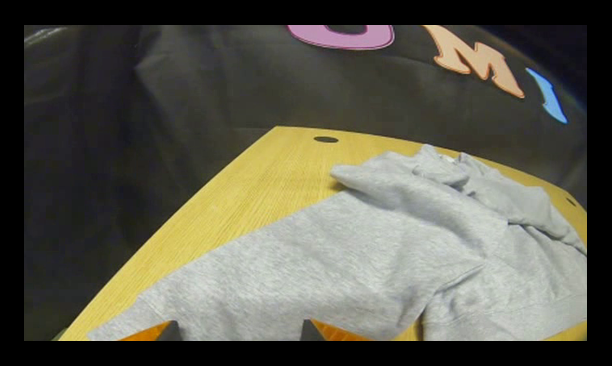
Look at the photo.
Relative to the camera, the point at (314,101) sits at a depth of 80.4 centimetres.
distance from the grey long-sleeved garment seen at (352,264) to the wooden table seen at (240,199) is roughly 15.4 centimetres
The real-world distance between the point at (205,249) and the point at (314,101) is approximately 71.6 centimetres.
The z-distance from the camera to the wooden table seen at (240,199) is 28.7 centimetres.
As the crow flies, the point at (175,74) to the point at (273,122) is 35.5 centimetres.
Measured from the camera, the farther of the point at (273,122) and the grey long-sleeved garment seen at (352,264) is the point at (273,122).
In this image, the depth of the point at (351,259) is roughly 20.2 centimetres.
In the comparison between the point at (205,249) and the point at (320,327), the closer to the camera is the point at (320,327).
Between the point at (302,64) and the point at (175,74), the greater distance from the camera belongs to the point at (302,64).
